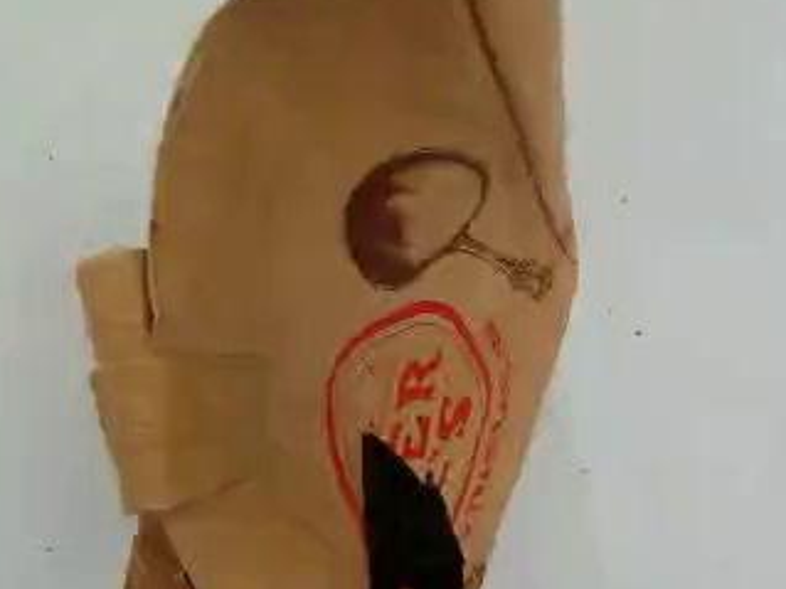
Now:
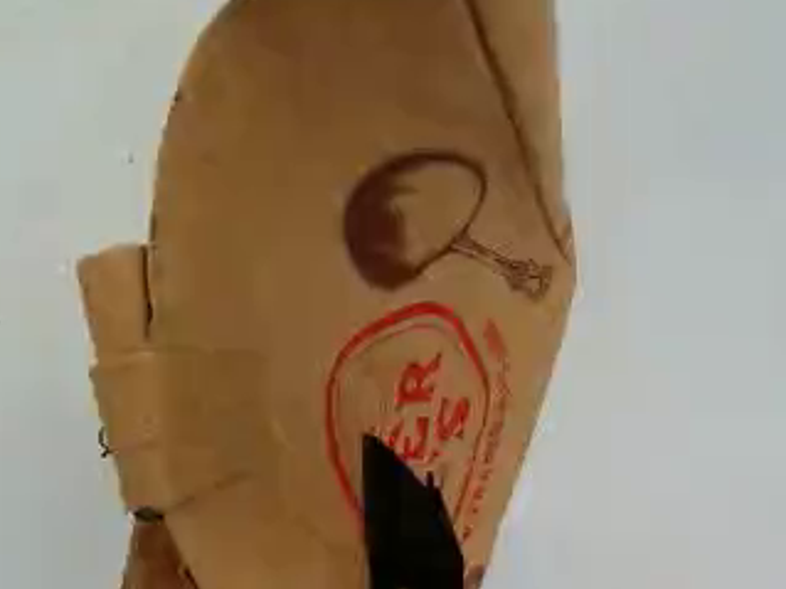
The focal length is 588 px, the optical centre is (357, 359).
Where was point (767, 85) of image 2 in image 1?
out of view
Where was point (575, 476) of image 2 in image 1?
[676, 386]
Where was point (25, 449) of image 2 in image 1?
out of view
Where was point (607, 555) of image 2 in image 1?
[715, 497]
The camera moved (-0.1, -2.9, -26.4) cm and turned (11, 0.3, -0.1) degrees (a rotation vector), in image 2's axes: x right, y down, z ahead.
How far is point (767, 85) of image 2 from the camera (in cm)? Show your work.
Same point in image 1: out of view, so can't triangulate
Depth ≈ 94.2 cm
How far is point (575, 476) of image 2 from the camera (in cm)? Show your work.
Same point in image 1: (676, 386)
Lens distortion: small
Without the rotation = (676, 386) rotated by (-11, -0.3, 0.1) degrees = (681, 502)
Shift in x = 681 - 575 = 106 px
Pixels from centre = 681 - 357 = 324 px
Depth = (focal length × move right - pixels from centre × move ahead) / shift = (588 × (-0.1) - 324 × (-26.4)) / 106 = (-58.8 - (-8553.6)) / 106 = 8494.8 / 106 = 80.1 cm
